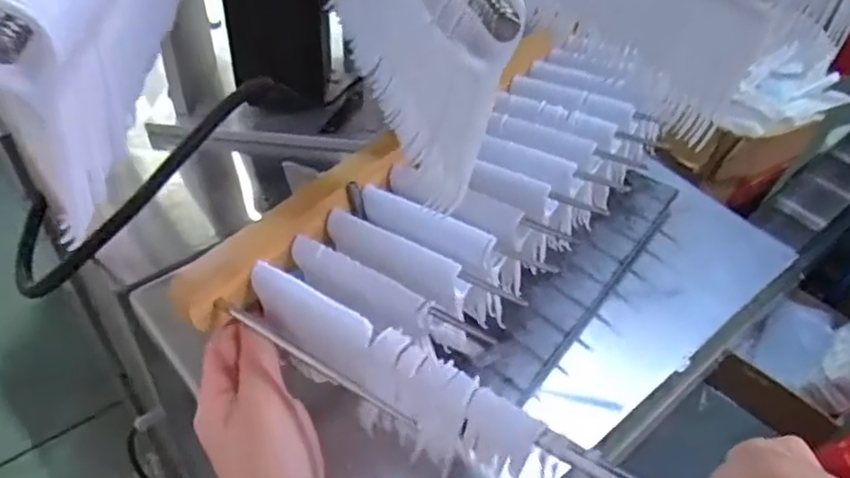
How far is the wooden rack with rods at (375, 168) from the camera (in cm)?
39.1
